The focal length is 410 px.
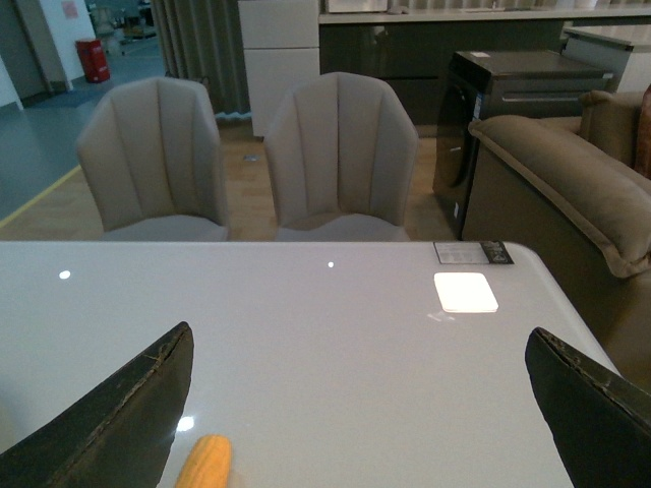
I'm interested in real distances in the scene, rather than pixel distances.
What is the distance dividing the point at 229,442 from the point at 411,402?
22.3 cm

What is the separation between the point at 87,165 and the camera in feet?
3.760

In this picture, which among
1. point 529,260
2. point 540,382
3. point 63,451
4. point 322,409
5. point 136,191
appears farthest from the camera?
point 136,191

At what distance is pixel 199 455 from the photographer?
15.28 inches

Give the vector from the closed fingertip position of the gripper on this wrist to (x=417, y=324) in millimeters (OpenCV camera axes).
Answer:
(133, 95, 523)

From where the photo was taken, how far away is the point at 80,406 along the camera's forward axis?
0.231ft

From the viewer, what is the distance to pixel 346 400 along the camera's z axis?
1.657 feet

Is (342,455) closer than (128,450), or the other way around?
(128,450)

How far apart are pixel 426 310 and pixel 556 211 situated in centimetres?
71.5

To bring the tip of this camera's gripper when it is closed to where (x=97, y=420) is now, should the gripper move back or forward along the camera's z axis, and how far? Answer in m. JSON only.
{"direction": "back", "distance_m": 0.033}

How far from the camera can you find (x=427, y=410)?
1.613 ft

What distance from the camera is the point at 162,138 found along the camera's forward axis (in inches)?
46.90

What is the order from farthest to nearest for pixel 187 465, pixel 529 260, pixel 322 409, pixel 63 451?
pixel 529 260, pixel 322 409, pixel 187 465, pixel 63 451

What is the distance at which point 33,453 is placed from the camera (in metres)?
0.061

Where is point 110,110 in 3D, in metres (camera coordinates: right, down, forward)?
(-0.611, -0.393, 1.139)

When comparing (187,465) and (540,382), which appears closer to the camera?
(540,382)

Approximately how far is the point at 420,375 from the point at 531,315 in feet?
0.764

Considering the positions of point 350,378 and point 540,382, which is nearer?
point 540,382

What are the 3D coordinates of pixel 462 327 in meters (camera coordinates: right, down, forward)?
(0.208, 0.121, 0.617)

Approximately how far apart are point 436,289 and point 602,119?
1.096m

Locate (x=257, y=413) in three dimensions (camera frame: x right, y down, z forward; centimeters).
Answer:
(-8.2, 19.8, 48.5)

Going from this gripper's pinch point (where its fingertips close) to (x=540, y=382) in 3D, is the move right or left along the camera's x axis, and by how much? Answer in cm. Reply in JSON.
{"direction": "right", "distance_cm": 4.2}

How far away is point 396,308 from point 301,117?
69.0 centimetres

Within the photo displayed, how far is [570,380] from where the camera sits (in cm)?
8.3

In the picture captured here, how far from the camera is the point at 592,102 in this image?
1.360 m

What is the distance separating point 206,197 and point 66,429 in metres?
1.253

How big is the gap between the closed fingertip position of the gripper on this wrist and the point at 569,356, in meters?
0.046
